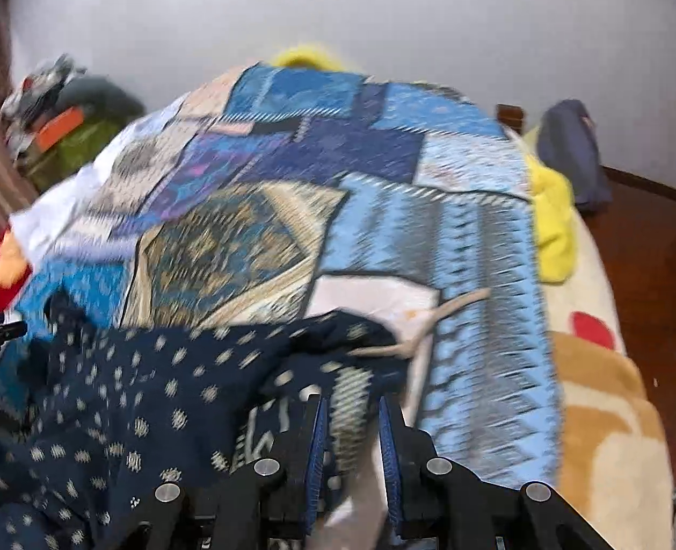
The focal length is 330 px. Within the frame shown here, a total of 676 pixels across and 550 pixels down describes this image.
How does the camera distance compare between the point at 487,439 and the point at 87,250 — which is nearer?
the point at 487,439

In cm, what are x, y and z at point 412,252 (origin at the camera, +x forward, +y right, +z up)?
(25.9, 5.9, 1.8)

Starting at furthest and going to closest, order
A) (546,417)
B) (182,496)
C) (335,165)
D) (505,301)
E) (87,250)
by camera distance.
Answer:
(87,250) → (335,165) → (505,301) → (546,417) → (182,496)

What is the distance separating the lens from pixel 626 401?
159 mm

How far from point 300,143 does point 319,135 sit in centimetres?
6.2

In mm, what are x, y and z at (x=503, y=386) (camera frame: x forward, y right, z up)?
(166, 96, -63)

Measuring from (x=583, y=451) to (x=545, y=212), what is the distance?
0.806 feet

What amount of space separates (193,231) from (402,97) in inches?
16.49

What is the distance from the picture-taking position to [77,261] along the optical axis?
0.406m

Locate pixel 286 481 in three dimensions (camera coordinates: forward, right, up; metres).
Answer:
(0.067, -0.013, -0.049)

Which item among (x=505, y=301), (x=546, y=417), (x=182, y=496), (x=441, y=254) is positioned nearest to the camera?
(x=182, y=496)

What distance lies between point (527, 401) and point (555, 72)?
1.493 metres

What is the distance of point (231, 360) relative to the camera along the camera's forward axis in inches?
7.41

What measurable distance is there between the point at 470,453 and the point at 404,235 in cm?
18.3

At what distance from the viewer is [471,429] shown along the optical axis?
15.6cm

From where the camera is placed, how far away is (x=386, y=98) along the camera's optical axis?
51.5cm

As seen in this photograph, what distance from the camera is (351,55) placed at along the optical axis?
115.5 cm

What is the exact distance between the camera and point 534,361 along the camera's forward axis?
17.5cm

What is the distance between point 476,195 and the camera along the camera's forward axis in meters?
0.308

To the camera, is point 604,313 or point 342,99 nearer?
point 604,313

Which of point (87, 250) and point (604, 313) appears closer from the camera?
point (604, 313)

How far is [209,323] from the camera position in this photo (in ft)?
0.823

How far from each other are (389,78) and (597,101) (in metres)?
0.964
